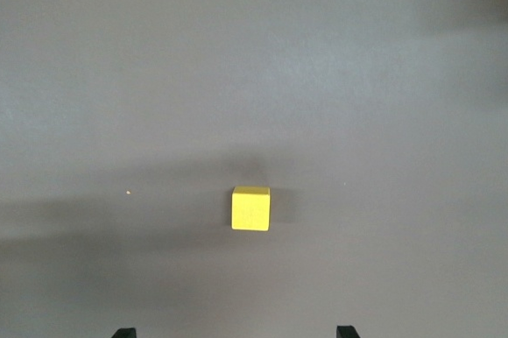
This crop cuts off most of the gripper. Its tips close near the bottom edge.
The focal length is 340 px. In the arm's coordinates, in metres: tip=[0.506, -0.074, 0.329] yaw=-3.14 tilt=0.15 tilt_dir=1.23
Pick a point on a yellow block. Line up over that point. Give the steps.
Yellow block: at (250, 200)
Spot straight below the gripper: (260, 197)
Error right in the image ≈ -0.013 m
Error up in the image ≈ -0.003 m
Image right, in the arm's axes = (cos(yaw), sin(yaw)) = (cos(-3.14), sin(-3.14)) = (-1.000, -0.002)
Image up, in the arm's axes = (-sin(yaw), cos(yaw)) = (0.002, -1.000)
Move = error right × image right + error up × image up = -0.013 × (-1.000, -0.002) + (-0.003) × (0.002, -1.000) = (0.013, 0.003) m
Goal = tip + move = (0.506, -0.074) + (0.013, 0.003) = (0.519, -0.071) m
Distance to move = √(0.013² + 0.003²) = 0.013 m
Lined up already (within 0.02 m)? 0.013 < 0.02, so yes
